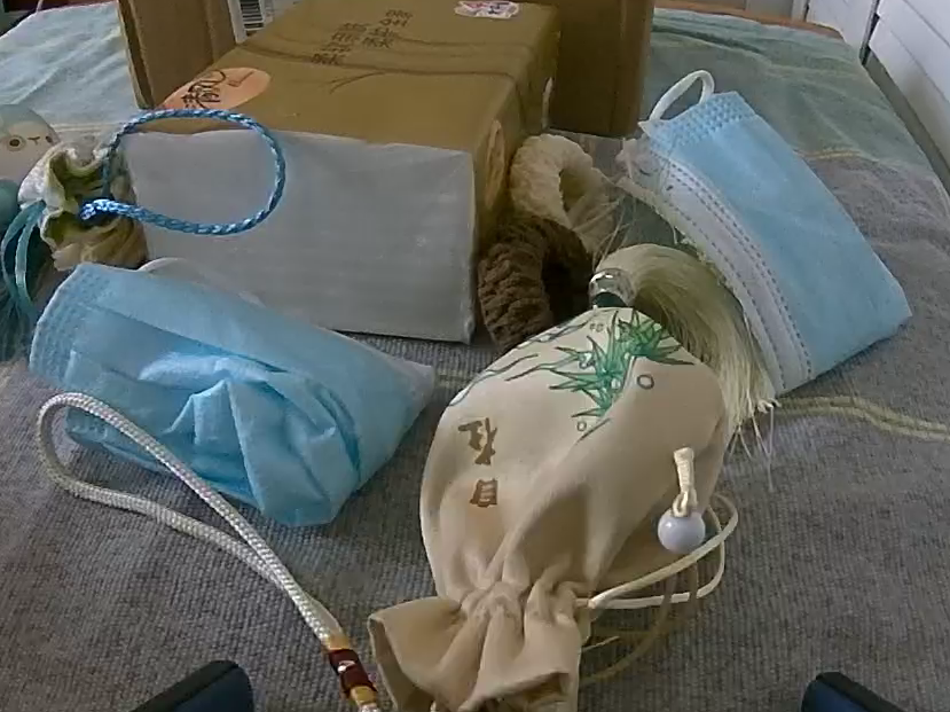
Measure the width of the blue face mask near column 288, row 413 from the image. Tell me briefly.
Somewhere near 4.0 centimetres.

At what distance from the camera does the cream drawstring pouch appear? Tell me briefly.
13.8 centimetres or so.

